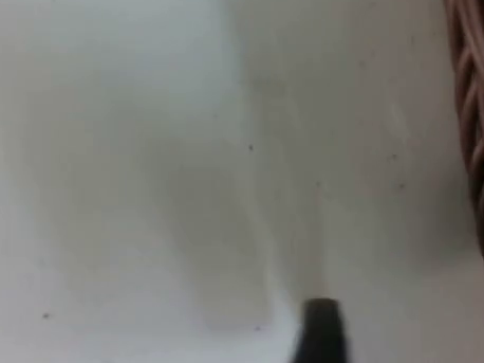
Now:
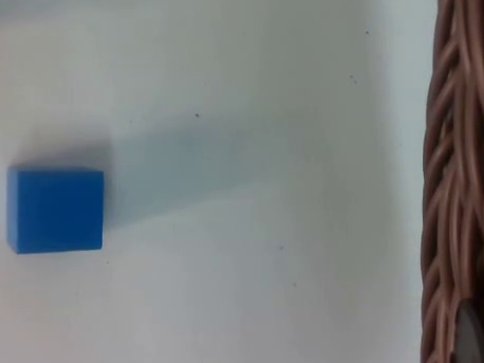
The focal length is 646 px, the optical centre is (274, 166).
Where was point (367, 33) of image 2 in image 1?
out of view
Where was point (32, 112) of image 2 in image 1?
out of view
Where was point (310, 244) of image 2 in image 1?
out of view
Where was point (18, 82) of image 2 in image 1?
out of view
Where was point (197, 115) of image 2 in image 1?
out of view
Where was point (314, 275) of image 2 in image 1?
out of view
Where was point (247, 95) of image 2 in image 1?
out of view
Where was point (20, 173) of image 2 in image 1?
out of view
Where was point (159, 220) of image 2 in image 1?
out of view
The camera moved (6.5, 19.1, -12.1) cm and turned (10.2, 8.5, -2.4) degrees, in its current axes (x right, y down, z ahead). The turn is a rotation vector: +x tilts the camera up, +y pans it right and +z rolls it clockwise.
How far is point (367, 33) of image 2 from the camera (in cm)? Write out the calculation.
Same point in image 1: out of view, so can't triangulate
Depth ≈ 31.9 cm
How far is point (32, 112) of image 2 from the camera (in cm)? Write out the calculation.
Same point in image 1: out of view, so can't triangulate
Depth ≈ 24.7 cm
